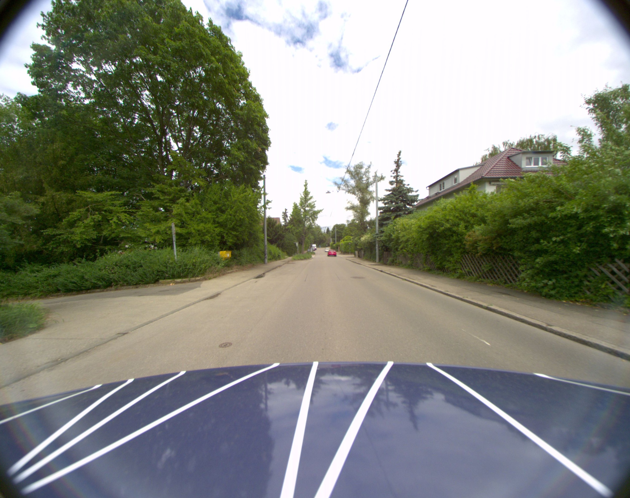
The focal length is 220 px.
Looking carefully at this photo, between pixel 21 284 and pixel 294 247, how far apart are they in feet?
147

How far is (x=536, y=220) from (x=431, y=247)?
20.4 ft

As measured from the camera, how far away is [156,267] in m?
10.3

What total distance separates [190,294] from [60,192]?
38.5 ft

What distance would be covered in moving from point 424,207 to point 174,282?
30073 mm

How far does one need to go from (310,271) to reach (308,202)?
19.4 meters

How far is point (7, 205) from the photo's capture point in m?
5.84

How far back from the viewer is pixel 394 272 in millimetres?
14236

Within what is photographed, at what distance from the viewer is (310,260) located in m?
31.5

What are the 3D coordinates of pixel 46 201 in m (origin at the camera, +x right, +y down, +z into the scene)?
(-12.87, -2.39, 10.57)

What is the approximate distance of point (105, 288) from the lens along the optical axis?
1022 centimetres

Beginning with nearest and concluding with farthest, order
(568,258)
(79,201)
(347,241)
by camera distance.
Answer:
(568,258) < (79,201) < (347,241)

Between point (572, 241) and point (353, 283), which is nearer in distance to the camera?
point (572, 241)

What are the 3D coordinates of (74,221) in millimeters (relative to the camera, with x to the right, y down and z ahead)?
(-11557, -1422, 10561)

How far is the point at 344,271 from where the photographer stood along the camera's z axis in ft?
53.0

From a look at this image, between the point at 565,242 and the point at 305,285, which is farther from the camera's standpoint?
the point at 305,285

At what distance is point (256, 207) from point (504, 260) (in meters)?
14.2

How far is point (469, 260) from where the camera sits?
9647mm

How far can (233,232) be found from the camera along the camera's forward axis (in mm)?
15509

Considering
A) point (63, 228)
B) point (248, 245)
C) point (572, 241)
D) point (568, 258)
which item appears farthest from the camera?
point (248, 245)

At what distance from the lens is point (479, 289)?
8264 mm

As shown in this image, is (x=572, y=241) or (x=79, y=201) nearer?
(x=572, y=241)

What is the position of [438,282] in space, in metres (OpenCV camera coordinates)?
(5.56, 1.40, 10.04)
